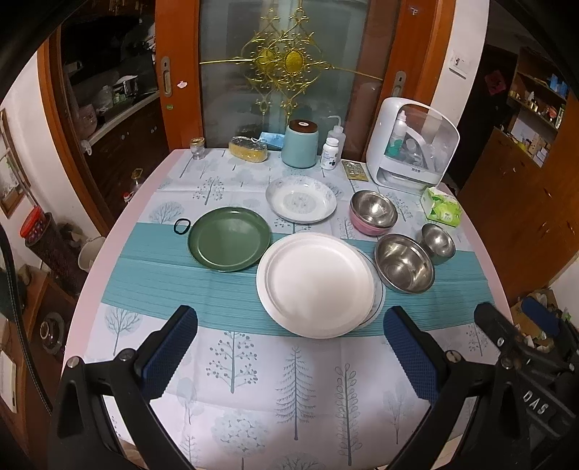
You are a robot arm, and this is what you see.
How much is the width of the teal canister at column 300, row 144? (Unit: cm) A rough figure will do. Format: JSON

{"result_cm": 10}

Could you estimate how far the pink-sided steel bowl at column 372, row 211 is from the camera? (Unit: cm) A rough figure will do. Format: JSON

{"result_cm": 52}

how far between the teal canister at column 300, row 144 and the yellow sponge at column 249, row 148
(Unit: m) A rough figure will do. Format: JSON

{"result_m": 0.16}

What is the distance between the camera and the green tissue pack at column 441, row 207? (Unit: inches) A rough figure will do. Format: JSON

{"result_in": 22}

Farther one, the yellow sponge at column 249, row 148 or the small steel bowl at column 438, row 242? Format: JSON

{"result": "yellow sponge"}

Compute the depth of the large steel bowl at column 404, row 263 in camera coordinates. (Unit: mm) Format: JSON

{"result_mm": 462}

